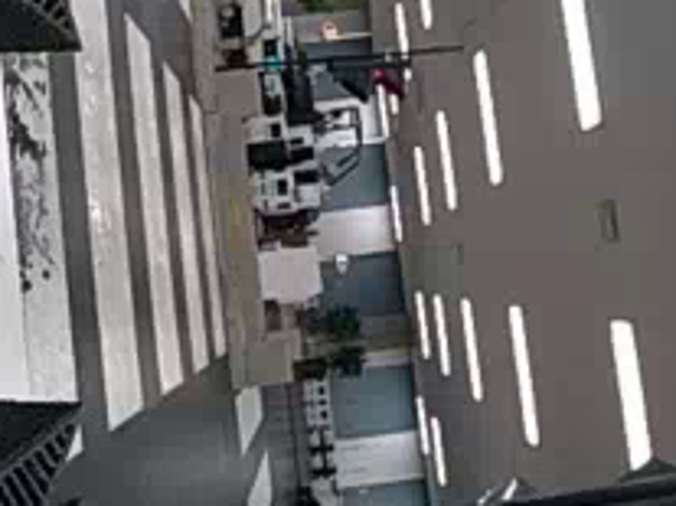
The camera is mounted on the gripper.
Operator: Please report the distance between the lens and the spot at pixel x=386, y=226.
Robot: 462.0 inches.
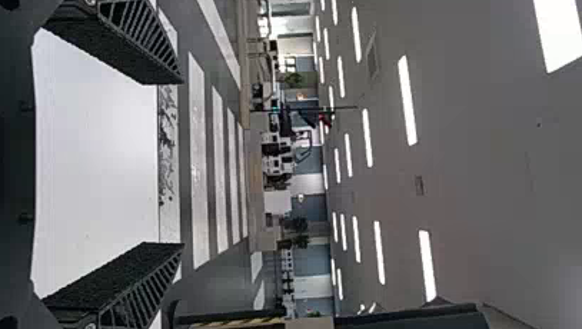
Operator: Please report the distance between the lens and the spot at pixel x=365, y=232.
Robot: 291.7 inches.
